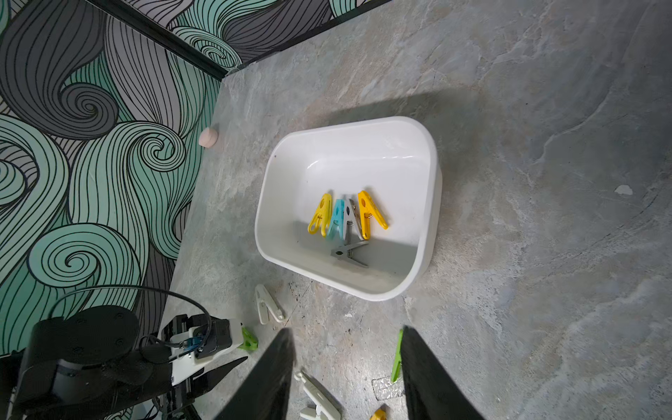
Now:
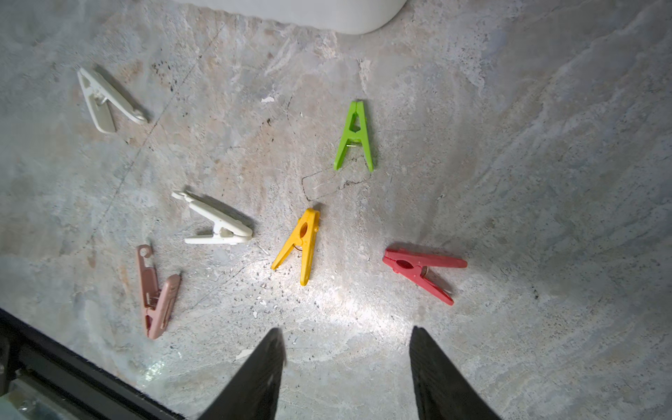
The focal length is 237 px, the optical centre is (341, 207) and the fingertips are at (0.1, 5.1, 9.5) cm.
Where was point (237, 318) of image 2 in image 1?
out of view
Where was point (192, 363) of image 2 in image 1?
out of view
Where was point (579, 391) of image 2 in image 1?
out of view
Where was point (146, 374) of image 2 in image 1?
out of view
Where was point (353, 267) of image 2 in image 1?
out of view
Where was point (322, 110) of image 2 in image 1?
[382, 329]
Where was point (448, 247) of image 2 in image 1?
out of view
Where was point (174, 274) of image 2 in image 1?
out of view
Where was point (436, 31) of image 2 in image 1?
[456, 282]
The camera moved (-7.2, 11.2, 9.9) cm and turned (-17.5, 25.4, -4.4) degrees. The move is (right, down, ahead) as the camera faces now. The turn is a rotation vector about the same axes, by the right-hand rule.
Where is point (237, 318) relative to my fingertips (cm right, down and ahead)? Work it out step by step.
Match in image 1: out of view, so can't triangulate
Estimated depth: about 20.7 cm
Right of the camera: about -9.1 cm
Down from the camera: about 9.1 cm
From the fingertips = (right, down, depth) - fingertips = (-9.1, 9.1, 20.7) - (0.1, 5.1, 9.5) = (-9.2, 4.0, 11.2) cm
Between the fingers? no
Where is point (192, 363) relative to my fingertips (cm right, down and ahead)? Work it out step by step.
Match in image 1: out of view, so can't triangulate
Estimated depth: about 21.7 cm
Right of the camera: about -13.8 cm
Down from the camera: about 13.4 cm
From the fingertips = (right, down, depth) - fingertips = (-13.8, 13.4, 21.7) - (0.1, 5.1, 9.5) = (-13.9, 8.3, 12.2) cm
Between the fingers? no
